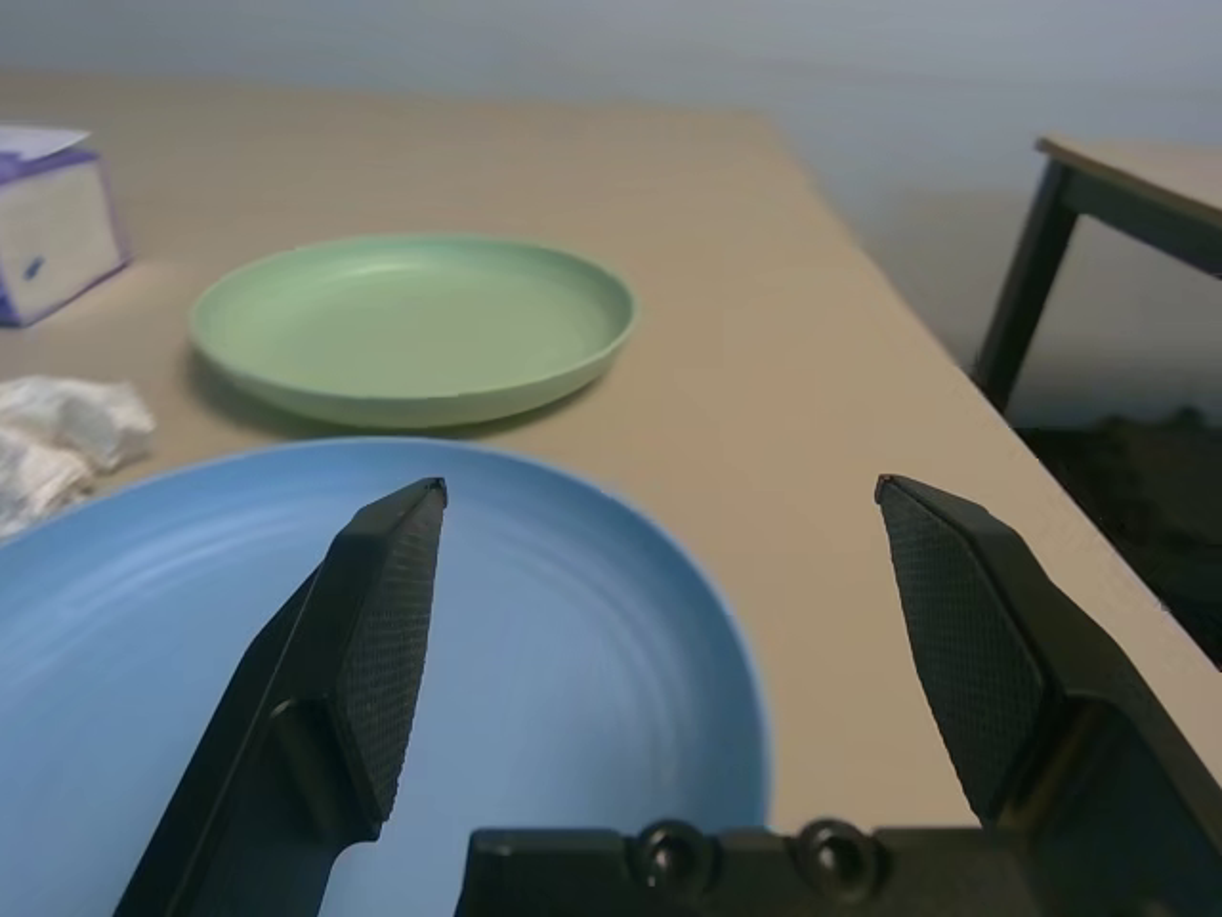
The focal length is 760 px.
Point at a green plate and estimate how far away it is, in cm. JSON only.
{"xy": [396, 333], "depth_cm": 36.0}
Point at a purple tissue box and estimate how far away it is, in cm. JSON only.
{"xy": [62, 243], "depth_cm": 37.4}
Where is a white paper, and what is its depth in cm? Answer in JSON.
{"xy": [44, 138], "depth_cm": 37.8}
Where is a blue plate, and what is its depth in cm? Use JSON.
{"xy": [592, 688], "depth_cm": 19.8}
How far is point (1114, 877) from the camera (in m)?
0.074
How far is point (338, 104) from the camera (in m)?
0.886
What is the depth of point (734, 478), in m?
0.285
